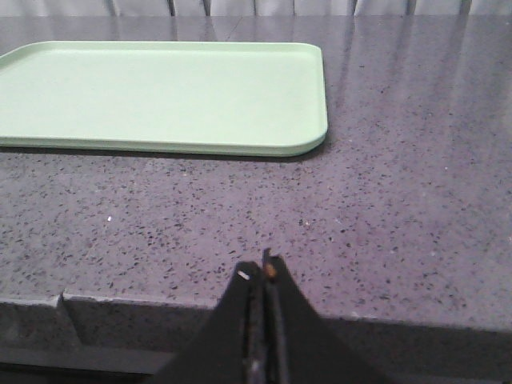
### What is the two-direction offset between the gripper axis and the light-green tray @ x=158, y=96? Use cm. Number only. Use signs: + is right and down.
-9.7, -1.5

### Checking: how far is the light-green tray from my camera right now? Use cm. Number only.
38.1

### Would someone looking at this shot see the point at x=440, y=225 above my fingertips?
yes

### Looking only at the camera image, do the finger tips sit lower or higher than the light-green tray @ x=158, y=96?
lower

